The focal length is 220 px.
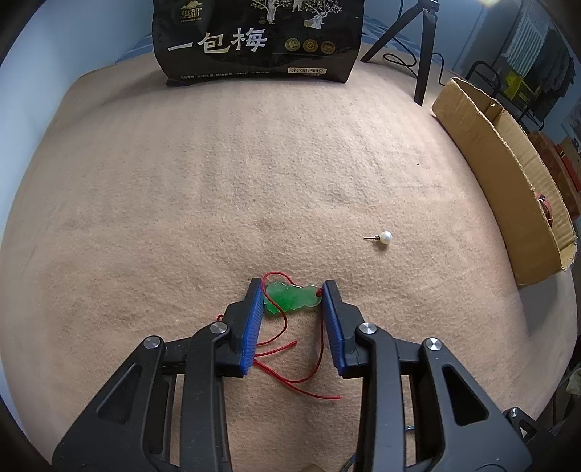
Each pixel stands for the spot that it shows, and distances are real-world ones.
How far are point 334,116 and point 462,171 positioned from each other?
0.153 m

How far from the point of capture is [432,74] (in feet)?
1.105

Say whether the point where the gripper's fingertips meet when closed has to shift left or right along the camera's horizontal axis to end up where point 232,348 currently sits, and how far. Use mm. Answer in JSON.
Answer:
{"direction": "left", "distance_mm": 20}

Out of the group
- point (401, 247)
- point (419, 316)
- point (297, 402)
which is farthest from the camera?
point (401, 247)

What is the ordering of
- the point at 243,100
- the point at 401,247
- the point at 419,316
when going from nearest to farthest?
the point at 419,316, the point at 401,247, the point at 243,100

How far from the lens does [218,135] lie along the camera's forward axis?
0.548 feet

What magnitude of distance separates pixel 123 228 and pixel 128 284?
1.61 inches

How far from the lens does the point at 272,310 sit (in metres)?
0.115

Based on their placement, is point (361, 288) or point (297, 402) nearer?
point (297, 402)

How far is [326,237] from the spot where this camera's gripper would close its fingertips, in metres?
0.037

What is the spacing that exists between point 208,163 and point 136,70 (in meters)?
0.294

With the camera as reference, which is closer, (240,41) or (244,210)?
(244,210)

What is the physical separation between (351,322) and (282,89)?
228mm

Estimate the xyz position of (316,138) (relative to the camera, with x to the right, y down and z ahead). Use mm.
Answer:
(21, -76, 176)

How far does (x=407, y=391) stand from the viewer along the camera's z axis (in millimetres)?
98

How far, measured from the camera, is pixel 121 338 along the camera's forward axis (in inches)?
3.73

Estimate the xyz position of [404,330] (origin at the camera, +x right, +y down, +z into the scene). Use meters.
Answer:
(0.070, 0.063, 0.115)

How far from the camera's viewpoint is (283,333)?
0.111m

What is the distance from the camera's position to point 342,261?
13.2 cm

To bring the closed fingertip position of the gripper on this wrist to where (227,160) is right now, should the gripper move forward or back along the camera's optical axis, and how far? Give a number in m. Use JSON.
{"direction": "forward", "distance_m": 0.026}

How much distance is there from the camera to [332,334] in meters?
0.087

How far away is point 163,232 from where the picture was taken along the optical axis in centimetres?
12.7

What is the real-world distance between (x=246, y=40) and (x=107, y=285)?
0.856 ft

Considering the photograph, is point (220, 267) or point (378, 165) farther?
point (378, 165)

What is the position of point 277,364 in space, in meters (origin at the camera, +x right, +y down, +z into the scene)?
(-0.007, 0.072, 0.103)

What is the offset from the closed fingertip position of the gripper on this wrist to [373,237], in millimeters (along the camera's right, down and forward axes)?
(54, -29, 9)

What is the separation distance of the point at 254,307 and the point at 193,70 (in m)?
0.260
